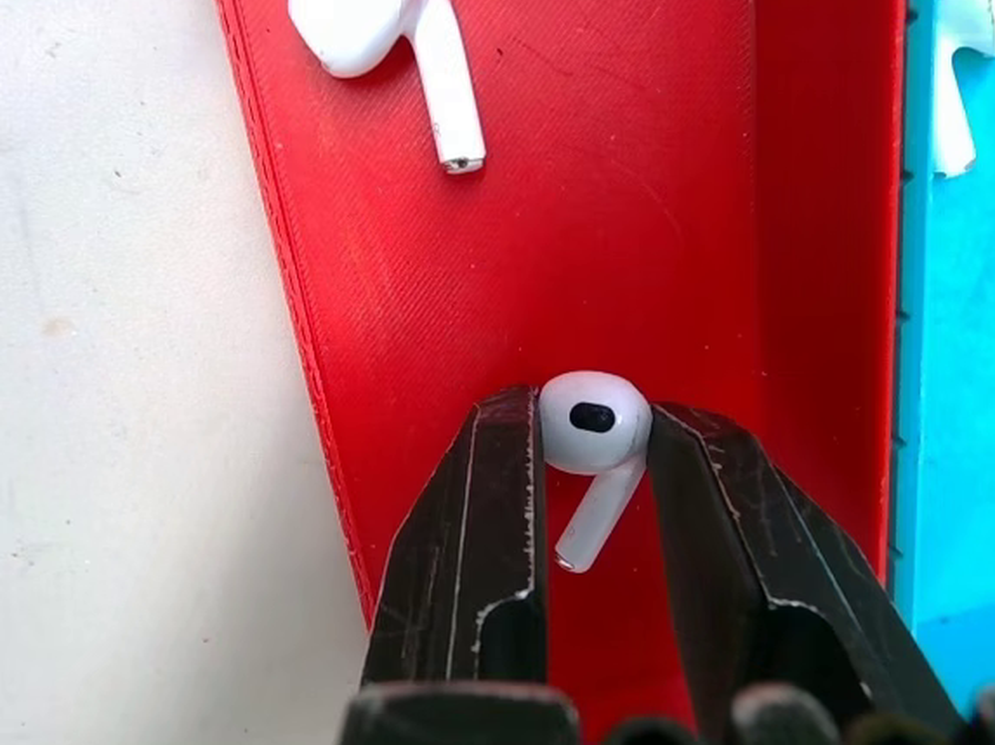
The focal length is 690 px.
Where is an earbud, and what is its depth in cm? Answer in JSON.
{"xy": [596, 419], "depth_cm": 9.4}
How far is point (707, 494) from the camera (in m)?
0.073
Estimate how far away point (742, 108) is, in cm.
10.0
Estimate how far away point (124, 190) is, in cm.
9.3
